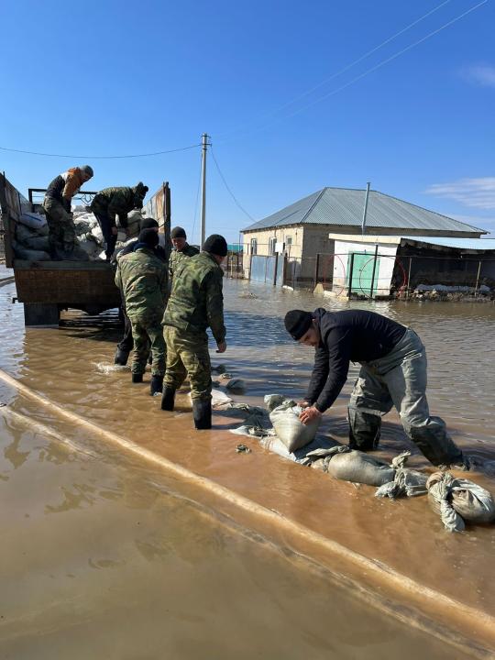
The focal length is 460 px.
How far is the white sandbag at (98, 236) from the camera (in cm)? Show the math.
Opposite edges: (91, 228), (103, 246)
Real size ≈ 36.4 cm
Apparent size = √((103 - 91)² + (246 - 228)²) = 22 px
Distance from the camera = focal length × real size / apparent size = 460 × 36.4 / 22 = 761.1 cm
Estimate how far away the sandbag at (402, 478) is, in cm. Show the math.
Opposite edges: (375, 490), (426, 489)
Real size ≈ 30.2 cm
Apparent size = √((426 - 375)² + (490 - 489)²) = 51 px
Distance from the camera = focal length × real size / apparent size = 460 × 30.2 / 51 = 272.4 cm
